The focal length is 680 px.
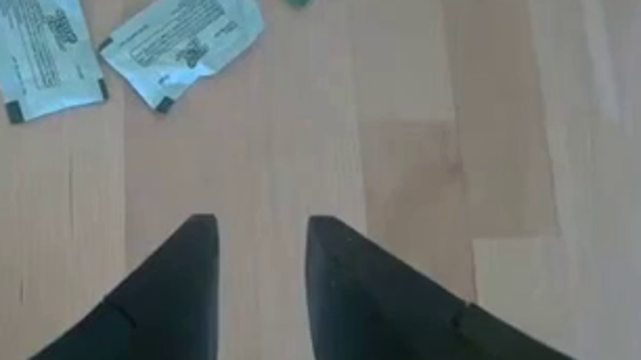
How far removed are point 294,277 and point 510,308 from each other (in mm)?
96

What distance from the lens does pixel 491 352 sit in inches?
2.65

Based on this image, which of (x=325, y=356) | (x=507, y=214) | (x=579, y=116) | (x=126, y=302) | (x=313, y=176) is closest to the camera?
(x=126, y=302)

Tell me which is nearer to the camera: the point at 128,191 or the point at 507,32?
the point at 128,191

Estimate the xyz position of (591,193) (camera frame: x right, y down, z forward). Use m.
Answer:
(0.117, 0.005, 0.326)

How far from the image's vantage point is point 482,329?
73 mm

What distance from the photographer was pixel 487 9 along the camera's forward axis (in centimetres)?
31.8

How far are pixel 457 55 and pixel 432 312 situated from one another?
24.4 centimetres

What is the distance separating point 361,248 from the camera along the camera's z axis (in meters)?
0.09

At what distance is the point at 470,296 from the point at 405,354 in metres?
0.22

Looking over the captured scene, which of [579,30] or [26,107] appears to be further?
[579,30]

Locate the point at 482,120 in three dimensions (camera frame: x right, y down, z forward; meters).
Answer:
(0.067, -0.026, 0.305)

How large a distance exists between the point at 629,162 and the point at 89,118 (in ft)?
0.81

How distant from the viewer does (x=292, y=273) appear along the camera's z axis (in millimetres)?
250

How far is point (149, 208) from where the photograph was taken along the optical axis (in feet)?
0.75

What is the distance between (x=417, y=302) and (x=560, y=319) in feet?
0.81

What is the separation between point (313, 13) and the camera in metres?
0.27

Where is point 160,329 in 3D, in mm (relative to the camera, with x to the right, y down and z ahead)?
(-16, 15, 65)

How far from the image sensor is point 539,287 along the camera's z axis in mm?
302

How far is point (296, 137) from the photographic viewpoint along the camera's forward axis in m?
0.26

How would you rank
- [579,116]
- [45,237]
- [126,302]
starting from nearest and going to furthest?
[126,302] < [45,237] < [579,116]

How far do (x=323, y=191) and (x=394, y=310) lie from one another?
7.34 inches

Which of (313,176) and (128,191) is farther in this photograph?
(313,176)
